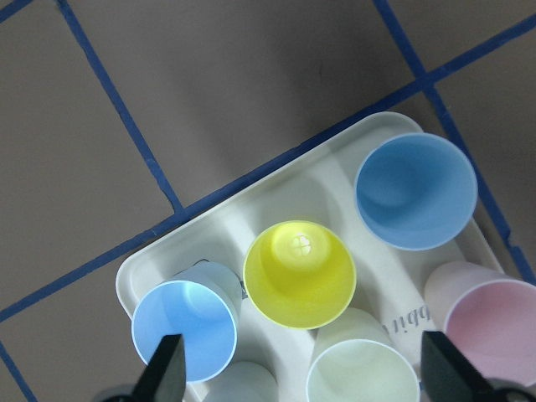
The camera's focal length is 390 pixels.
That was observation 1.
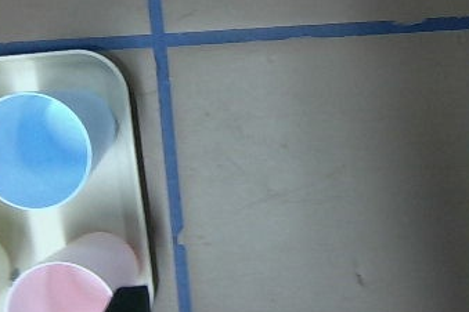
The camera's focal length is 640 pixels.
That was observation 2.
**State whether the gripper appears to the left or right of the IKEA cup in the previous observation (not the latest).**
Left

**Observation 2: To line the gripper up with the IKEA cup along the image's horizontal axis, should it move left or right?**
Left

